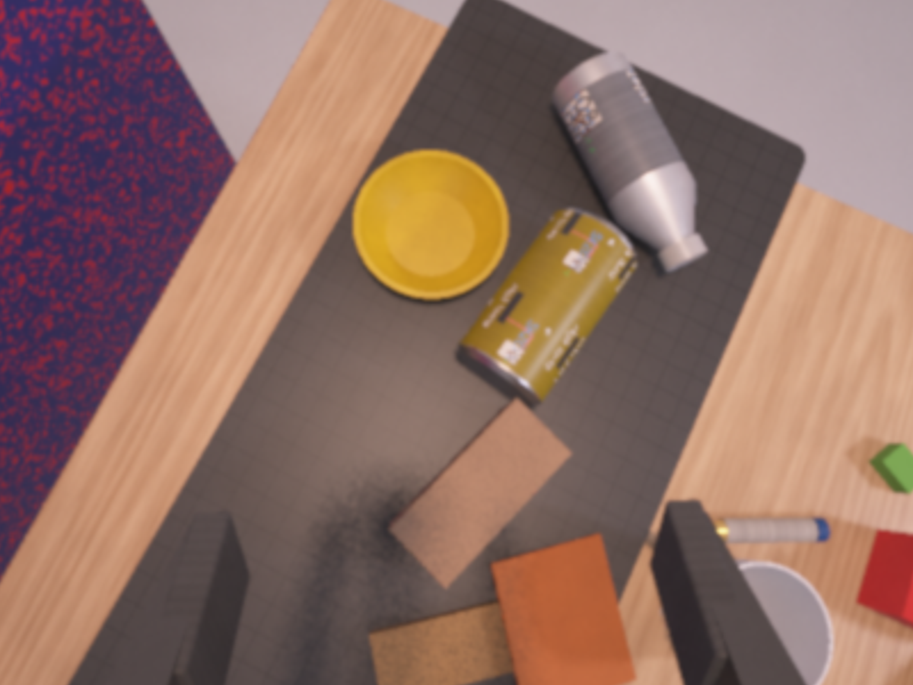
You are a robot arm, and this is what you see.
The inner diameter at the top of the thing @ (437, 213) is 9.8 centimetres.
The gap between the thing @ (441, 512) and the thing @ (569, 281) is 0.7 centimetres.
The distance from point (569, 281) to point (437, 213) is 12.1 centimetres.
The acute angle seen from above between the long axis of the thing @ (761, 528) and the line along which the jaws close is 1°.
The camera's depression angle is 79°.
